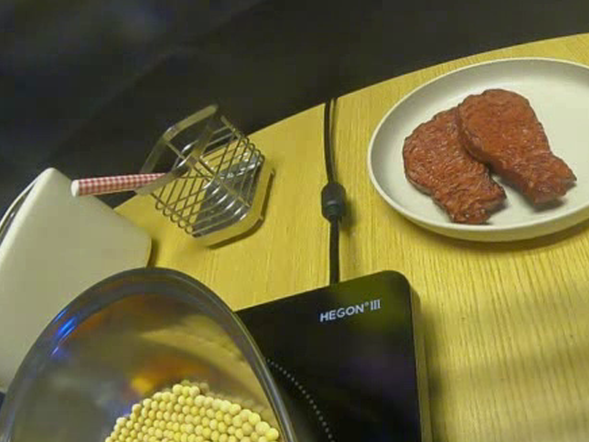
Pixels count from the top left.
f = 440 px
**Looking at this photo, is pixel 314,107 farther from the camera than the cooktop @ 351,357? Write 1 for yes and 0 for no.**
1

